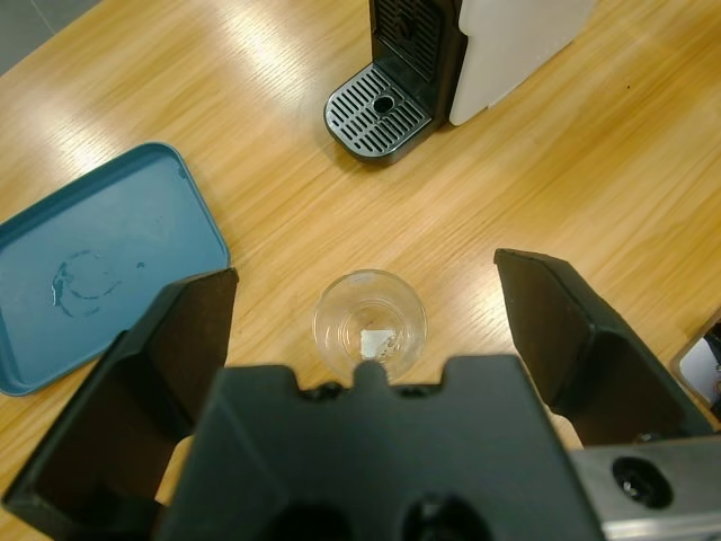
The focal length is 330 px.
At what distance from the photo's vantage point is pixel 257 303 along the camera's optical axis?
0.974 feet

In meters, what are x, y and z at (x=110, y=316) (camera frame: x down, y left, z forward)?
(0.021, 0.231, 0.299)

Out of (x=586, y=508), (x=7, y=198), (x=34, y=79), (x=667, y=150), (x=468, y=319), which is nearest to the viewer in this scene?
(x=586, y=508)

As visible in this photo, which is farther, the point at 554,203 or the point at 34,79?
the point at 34,79

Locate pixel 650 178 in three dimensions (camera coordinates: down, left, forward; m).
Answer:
(-0.104, -0.259, 0.302)

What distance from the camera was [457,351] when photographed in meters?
0.280

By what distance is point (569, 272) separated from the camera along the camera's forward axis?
8.9 cm

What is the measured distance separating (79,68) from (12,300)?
26.7 centimetres

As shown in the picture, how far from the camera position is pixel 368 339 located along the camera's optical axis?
28.5 cm

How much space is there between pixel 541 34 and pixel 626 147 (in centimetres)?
13.0

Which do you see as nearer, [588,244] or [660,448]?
[660,448]

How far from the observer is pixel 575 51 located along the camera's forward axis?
33.4 centimetres

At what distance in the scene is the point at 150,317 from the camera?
0.267ft

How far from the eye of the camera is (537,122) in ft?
1.049

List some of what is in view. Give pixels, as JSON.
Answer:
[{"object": "empty glass", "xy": [370, 328]}]

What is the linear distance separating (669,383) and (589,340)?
15 mm

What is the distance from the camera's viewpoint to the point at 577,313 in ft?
0.254

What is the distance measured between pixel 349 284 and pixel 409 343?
2.83 inches
